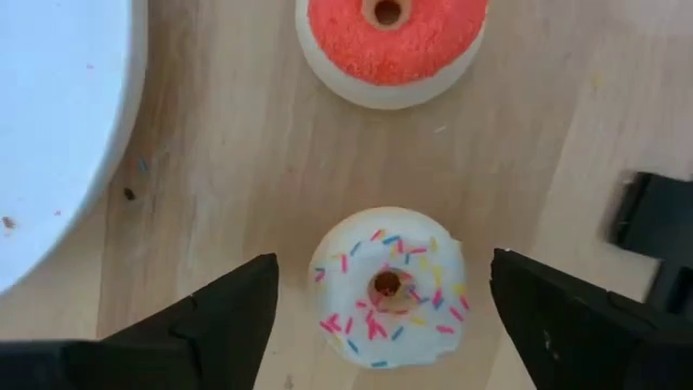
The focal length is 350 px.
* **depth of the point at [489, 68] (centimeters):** 10.7
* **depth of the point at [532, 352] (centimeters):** 8.6
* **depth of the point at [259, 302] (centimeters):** 8.9
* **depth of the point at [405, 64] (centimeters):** 8.7
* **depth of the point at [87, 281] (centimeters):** 12.1
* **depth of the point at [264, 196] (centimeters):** 11.5
